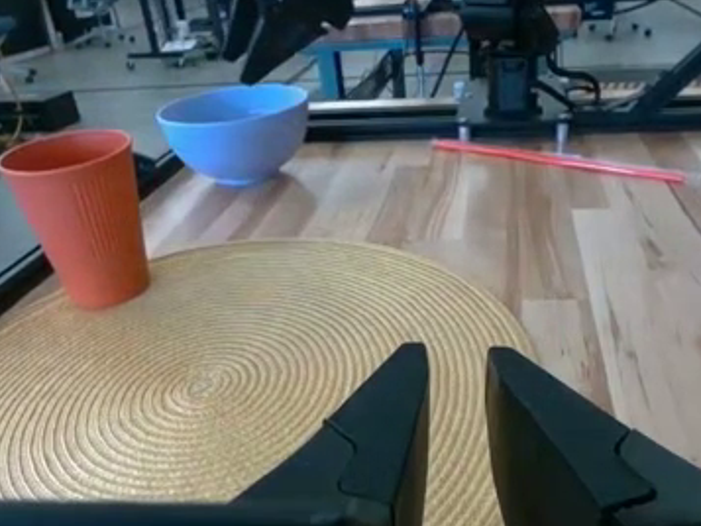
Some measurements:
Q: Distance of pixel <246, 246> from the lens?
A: 545 mm
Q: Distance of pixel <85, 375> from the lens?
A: 405 mm
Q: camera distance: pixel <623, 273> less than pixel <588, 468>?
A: nope
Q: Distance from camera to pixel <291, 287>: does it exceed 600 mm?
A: nope
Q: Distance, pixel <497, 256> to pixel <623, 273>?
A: 94 mm
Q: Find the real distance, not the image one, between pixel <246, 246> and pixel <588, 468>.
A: 495 mm
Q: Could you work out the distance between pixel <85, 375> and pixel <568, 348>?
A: 296 mm
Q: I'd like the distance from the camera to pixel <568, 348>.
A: 373 mm
